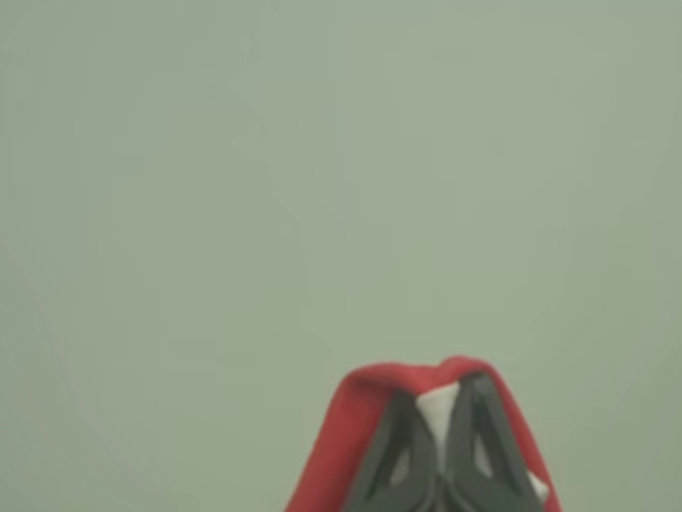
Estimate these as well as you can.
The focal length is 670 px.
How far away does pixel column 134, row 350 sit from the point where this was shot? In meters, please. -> Roughly 0.660 meters from the viewpoint.
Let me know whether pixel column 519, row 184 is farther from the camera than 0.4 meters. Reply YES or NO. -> YES
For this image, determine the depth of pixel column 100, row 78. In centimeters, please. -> The camera is 65.5 centimeters from pixel column 100, row 78.
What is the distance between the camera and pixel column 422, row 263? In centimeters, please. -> Looks like 59.7 centimeters.
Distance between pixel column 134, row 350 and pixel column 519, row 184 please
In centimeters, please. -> About 38.9 centimeters apart.
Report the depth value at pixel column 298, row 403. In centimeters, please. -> Approximately 66.9 centimeters.
